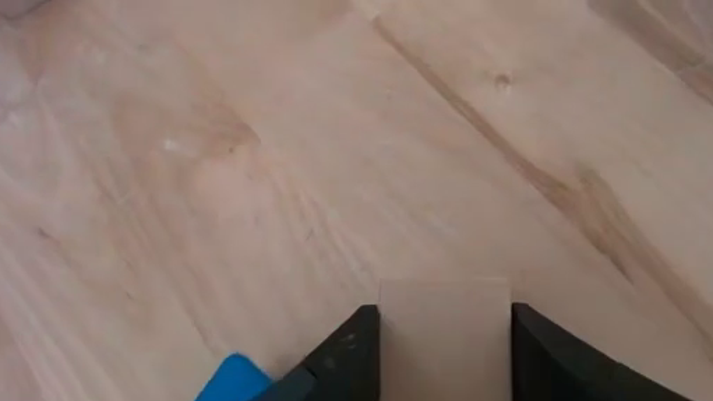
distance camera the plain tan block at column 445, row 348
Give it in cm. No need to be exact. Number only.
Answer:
11
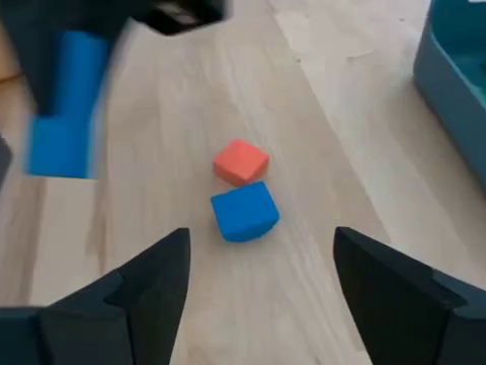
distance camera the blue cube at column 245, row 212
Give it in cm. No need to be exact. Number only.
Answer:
21
